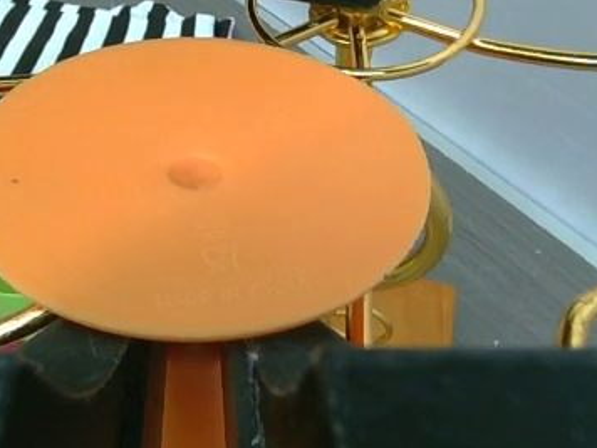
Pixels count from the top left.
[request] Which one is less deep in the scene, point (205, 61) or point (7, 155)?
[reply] Point (7, 155).
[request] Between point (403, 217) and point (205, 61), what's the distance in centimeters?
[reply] 5.1cm.
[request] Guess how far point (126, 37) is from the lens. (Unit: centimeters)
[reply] 60.7cm.
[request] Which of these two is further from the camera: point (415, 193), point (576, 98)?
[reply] Point (576, 98).
